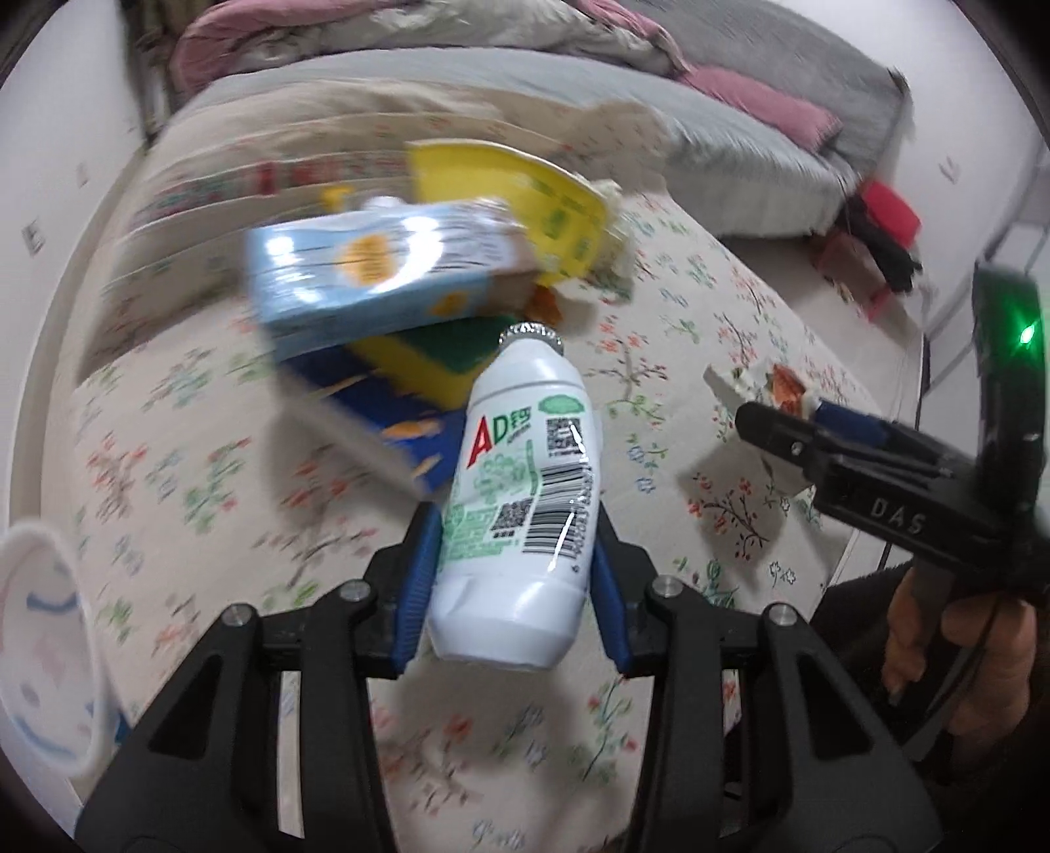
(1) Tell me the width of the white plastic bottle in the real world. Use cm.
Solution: 4.0 centimetres
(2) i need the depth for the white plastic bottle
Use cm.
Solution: 10.0 centimetres
